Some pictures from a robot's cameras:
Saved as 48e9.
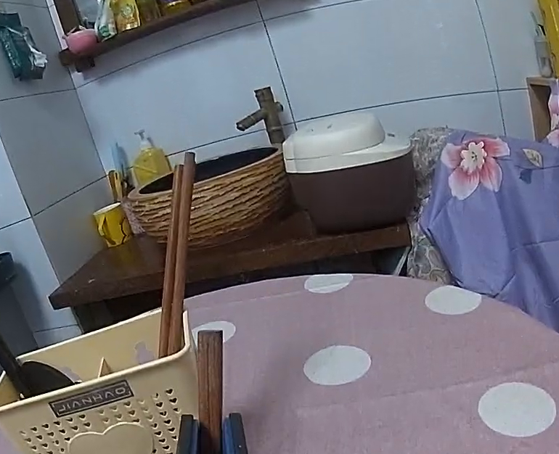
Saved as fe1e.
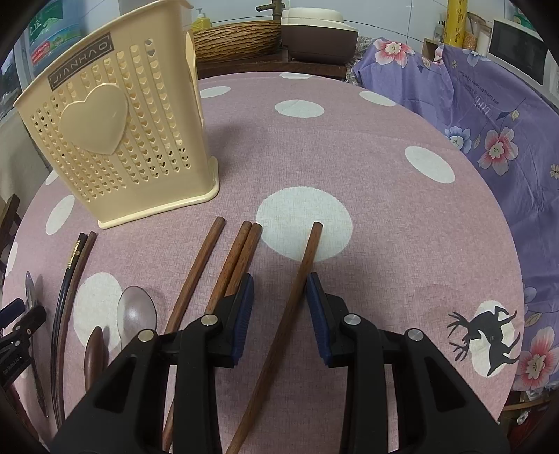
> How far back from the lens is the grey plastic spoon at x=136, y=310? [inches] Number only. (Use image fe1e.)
4.0
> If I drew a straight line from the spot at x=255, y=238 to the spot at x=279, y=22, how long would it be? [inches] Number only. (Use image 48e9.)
24.7
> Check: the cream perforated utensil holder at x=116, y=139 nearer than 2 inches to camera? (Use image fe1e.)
no
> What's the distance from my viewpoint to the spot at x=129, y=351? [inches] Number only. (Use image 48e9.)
11.6
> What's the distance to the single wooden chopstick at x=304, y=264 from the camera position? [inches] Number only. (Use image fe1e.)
5.3
